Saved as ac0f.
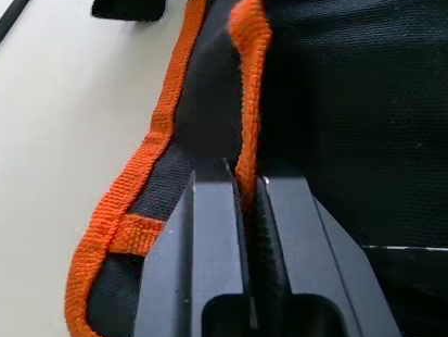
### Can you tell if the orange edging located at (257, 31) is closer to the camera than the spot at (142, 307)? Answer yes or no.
No.

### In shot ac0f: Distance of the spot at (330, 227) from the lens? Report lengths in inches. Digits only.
2.9

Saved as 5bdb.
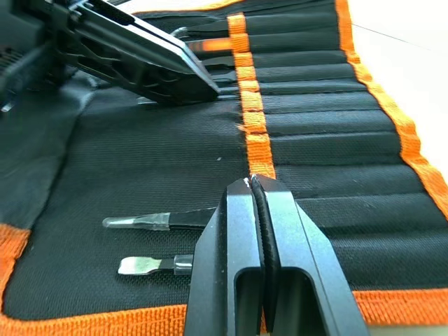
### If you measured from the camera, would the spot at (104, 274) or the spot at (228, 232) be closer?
spot at (228, 232)

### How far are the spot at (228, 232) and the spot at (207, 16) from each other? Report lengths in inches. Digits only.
6.9

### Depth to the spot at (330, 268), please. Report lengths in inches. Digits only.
2.3

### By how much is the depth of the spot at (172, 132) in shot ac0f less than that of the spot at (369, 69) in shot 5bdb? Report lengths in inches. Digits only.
1.3

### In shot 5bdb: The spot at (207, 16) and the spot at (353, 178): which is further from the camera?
spot at (207, 16)

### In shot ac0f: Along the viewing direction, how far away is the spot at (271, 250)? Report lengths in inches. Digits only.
2.7

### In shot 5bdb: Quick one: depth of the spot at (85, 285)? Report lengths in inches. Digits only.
3.7

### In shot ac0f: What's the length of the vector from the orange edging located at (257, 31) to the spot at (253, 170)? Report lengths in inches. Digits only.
1.5

